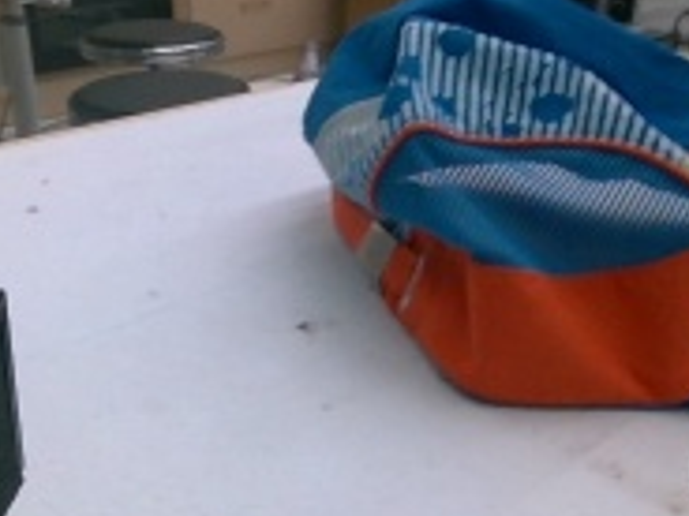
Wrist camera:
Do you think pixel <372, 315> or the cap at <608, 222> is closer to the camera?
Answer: The cap at <608, 222> is the nearer one.
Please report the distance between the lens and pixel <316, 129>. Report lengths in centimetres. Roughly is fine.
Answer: Estimated at 29 cm.
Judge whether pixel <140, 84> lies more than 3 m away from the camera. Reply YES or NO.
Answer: NO.
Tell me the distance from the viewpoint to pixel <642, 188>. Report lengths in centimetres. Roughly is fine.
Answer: The camera is 23 cm from pixel <642, 188>.
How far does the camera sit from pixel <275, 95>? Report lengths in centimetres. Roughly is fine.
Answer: Depth: 53 cm.
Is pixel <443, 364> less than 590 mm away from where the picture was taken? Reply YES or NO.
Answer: YES.
